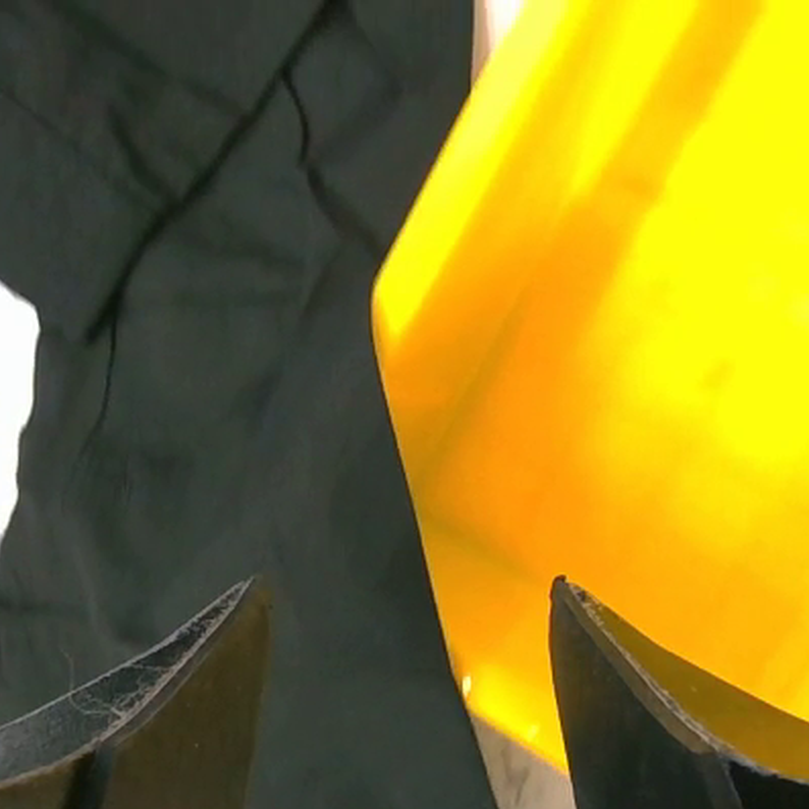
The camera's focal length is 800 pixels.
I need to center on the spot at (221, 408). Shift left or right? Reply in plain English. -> That's left.
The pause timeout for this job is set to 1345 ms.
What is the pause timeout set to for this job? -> The pause timeout is set to 1345 ms.
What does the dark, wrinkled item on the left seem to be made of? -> It seems to be made of fabric.
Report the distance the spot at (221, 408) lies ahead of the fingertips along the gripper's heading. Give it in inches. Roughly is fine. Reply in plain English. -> Something like 4 inches.
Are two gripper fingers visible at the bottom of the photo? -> Yes, two gripper fingers are visible there.
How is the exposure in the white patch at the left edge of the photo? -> It is overexposed, so it shows as plain white with no detail.
